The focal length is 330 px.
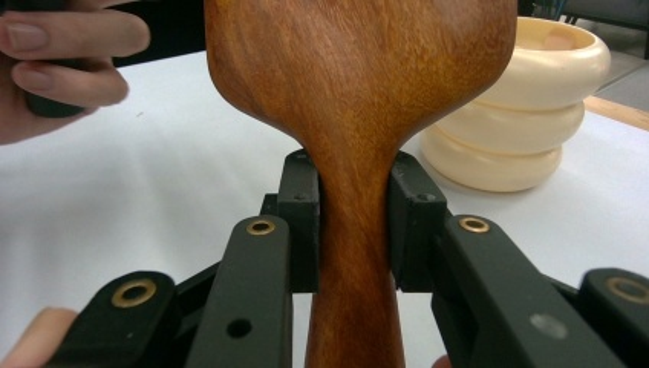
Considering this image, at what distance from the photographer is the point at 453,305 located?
0.07m

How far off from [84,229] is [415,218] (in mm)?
232

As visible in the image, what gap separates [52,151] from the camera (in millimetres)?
292

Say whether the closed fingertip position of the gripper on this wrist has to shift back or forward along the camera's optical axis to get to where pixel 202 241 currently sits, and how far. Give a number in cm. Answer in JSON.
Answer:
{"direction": "forward", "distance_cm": 9.8}

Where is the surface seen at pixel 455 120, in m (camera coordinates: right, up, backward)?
(0.088, 0.043, -0.222)

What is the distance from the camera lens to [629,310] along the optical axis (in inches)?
2.18

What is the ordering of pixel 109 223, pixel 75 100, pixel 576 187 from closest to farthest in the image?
1. pixel 75 100
2. pixel 109 223
3. pixel 576 187

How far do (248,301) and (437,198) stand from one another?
1.70 inches

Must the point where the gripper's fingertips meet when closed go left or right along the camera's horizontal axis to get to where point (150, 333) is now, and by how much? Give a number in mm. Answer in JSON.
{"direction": "left", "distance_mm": 35}

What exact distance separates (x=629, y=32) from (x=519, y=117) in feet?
13.09

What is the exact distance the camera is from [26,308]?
0.17 metres

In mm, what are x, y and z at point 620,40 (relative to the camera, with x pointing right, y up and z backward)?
(2512, 1217, -2792)

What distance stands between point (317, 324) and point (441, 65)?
68mm

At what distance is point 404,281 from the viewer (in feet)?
0.25

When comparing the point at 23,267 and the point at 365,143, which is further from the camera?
the point at 23,267

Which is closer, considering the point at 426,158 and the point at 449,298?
the point at 449,298

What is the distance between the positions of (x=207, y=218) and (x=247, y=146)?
89 millimetres

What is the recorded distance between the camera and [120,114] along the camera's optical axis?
0.34 meters

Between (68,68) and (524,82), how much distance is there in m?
0.23

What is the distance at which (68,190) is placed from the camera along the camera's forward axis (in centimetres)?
24.9

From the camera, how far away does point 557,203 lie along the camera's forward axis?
0.23 metres

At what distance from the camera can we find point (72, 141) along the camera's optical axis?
303 mm

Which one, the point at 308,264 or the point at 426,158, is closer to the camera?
the point at 308,264

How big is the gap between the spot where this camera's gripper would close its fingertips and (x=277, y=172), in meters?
0.16

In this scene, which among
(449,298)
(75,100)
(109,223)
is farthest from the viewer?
(109,223)

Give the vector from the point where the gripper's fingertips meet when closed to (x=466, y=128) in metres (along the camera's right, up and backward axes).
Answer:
(0.085, 0.046, -0.105)

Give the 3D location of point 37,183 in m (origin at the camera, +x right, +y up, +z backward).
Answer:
(-0.223, 0.001, -0.257)
